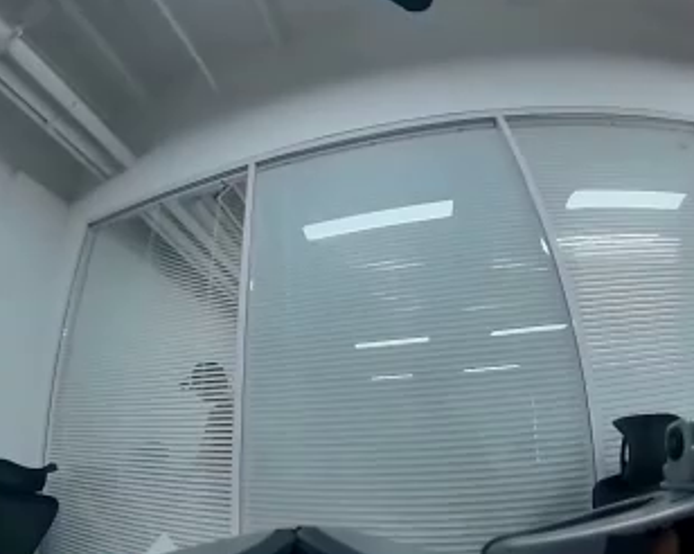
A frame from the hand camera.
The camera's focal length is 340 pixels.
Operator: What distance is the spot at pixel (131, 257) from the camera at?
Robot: approximately 153.3 centimetres
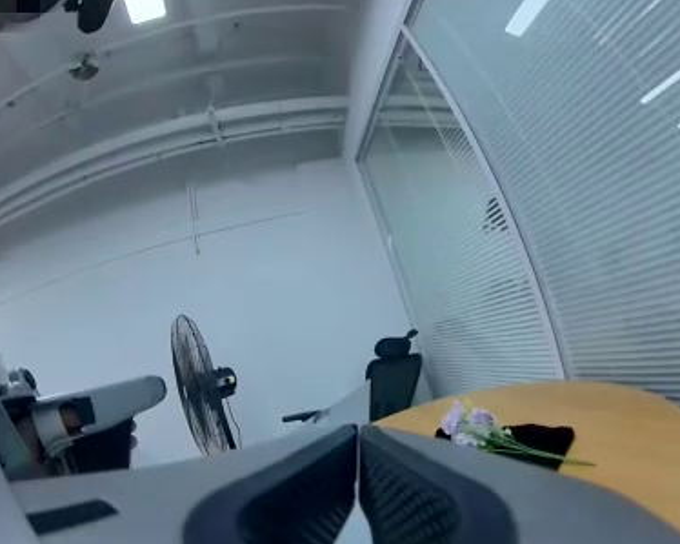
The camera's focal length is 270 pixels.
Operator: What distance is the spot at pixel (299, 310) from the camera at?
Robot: approximately 195.1 centimetres
